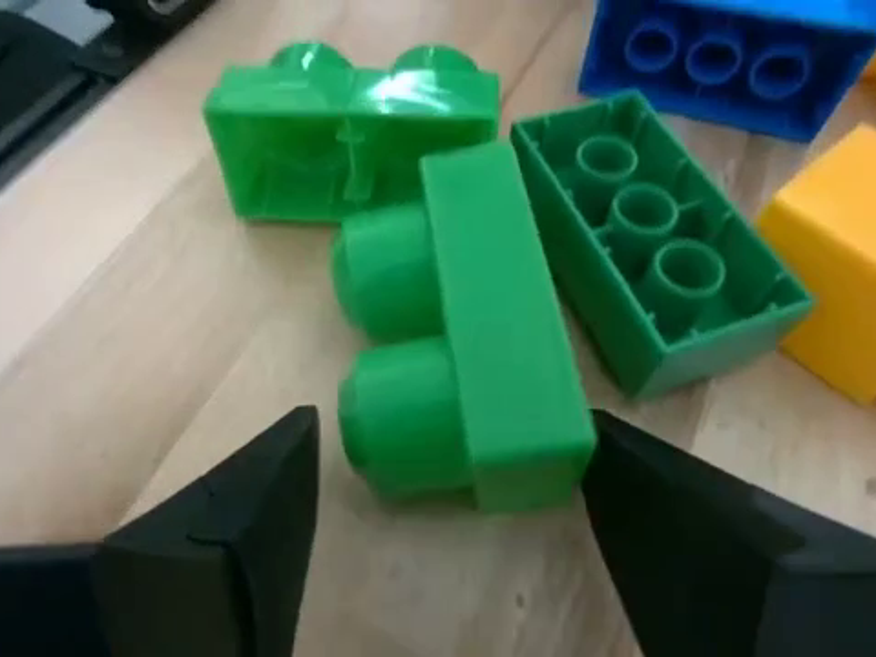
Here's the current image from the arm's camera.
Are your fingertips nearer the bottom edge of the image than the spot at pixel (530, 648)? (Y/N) N
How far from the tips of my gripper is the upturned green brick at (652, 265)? 4.8 centimeters
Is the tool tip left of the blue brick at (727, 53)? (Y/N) Y
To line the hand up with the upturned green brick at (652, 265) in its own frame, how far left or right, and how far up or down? right: 3.7 centimeters, up: 2.9 centimeters
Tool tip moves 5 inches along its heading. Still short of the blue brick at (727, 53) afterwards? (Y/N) N
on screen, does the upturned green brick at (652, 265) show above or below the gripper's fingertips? above
